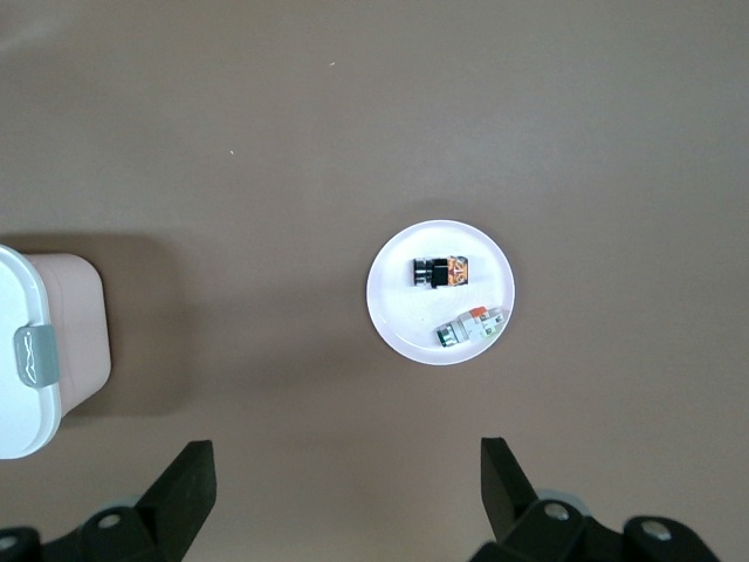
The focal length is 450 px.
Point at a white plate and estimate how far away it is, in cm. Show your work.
Pixel: (406, 313)
Edges: (366, 292), (514, 292)
Size in the image = 514 - 366 = 148 px
Physical size ~ 18.5 cm
Distance = focal length * physical size / size in the image = 450 * 18.5 / 148 = 56.2 cm
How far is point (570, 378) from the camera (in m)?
0.589
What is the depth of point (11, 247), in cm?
61.6
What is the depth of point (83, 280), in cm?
56.5
